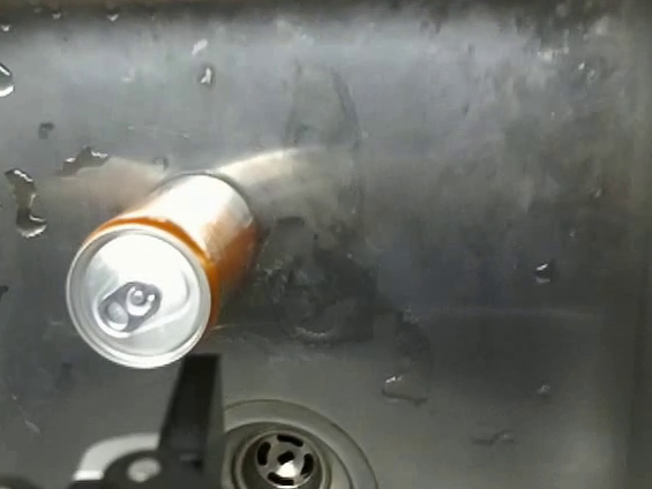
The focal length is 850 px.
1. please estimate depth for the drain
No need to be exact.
About 42 centimeters
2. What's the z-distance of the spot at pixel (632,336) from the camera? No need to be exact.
About 37 centimeters
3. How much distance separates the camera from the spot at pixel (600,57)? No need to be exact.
About 36 centimeters
